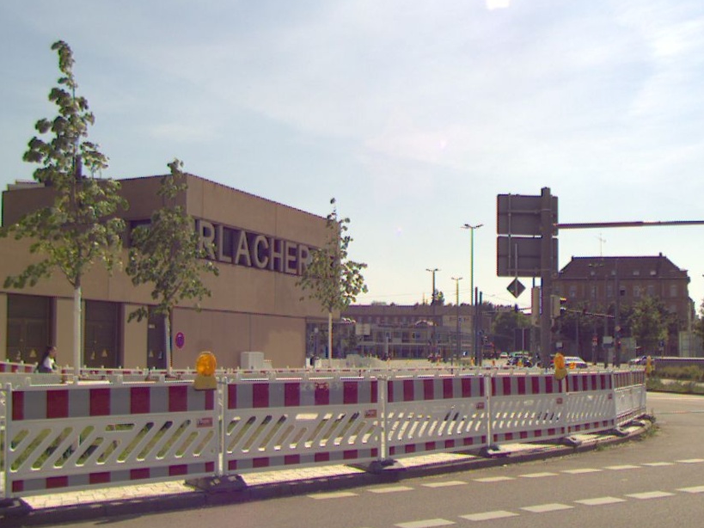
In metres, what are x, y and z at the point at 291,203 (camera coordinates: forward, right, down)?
(38.15, -2.72, -2.59)

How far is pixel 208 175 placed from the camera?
32.1m

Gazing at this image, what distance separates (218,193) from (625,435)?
2159 cm

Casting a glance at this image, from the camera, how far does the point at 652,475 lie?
9337 millimetres

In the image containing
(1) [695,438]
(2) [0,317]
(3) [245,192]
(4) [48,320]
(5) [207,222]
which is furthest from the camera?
(3) [245,192]

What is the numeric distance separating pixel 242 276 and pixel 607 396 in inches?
838

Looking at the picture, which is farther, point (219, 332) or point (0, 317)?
point (219, 332)

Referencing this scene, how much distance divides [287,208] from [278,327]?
5.11 metres

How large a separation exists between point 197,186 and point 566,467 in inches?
922

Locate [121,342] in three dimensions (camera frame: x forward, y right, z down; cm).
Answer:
(2719, -744, 244)

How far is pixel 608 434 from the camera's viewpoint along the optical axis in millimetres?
13957

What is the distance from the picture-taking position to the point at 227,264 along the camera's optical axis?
33.1 metres

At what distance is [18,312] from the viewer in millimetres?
23424

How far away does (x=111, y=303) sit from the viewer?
2729 cm

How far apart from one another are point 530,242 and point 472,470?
53.3ft

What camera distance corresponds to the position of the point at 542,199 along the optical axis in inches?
991

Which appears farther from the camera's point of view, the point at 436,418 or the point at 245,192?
the point at 245,192

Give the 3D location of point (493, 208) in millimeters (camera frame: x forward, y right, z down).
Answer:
(25402, 4204, -1562)

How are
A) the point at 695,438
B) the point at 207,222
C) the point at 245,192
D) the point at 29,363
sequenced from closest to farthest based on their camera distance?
the point at 695,438
the point at 29,363
the point at 207,222
the point at 245,192

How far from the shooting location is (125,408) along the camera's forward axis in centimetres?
814

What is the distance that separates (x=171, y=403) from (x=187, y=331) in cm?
2266

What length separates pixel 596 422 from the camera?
47.8 ft

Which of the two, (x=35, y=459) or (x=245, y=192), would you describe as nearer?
(x=35, y=459)
